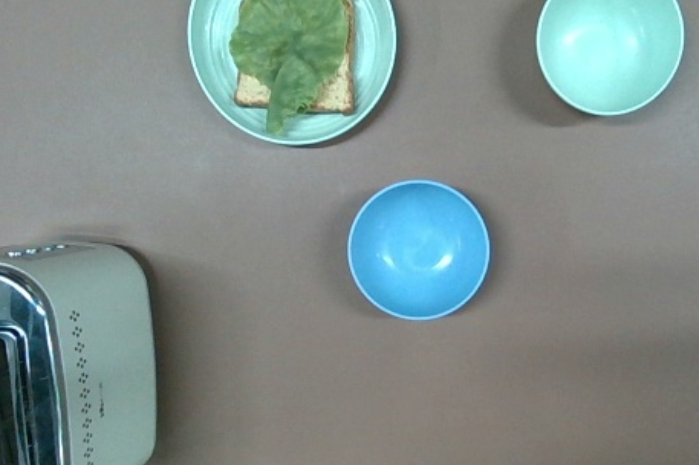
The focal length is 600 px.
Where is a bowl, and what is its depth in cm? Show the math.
Position in the image: (609, 28)
Edges: (537, 38), (682, 38)
Apparent span = 682 - 537 = 145 px
Physical span ≈ 13.4 cm
Depth = focal length · physical span / apparent span = 600 · 13.4 / 145 = 55.4 cm
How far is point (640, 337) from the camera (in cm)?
63.7
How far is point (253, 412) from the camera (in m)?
0.65
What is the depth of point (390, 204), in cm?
58.6
